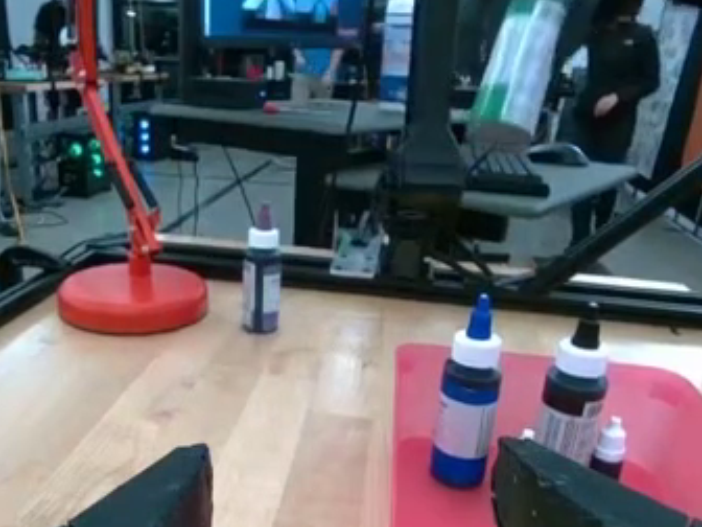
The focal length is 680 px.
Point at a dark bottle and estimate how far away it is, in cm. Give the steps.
Location: (573, 392)
Endpoints: (544, 383), (605, 395)
Apparent size = sqrt((605 - 544)^2 + (395 - 383)^2) = 62 px
Real size ≈ 3.5 cm
Depth = focal length * real size / apparent size = 680 * 3.5 / 62 = 38.4 cm
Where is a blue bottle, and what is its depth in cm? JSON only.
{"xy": [466, 400], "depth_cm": 41.5}
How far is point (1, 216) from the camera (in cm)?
356.9
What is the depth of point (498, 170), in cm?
103.0
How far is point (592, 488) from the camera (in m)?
0.084
